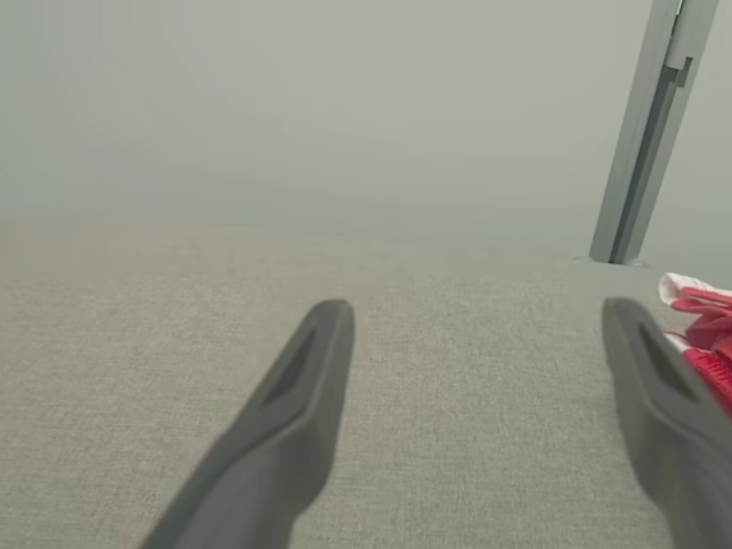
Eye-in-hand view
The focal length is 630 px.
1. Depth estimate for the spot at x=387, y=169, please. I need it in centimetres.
It's about 74.7 centimetres away.
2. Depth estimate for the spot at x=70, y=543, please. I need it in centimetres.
It's about 23.9 centimetres away.
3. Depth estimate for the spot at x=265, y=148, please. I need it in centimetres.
It's about 75.1 centimetres away.
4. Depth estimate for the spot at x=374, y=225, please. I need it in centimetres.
It's about 78.0 centimetres away.
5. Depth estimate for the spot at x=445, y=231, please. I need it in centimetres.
It's about 77.6 centimetres away.
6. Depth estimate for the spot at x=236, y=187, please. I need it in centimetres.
It's about 77.6 centimetres away.
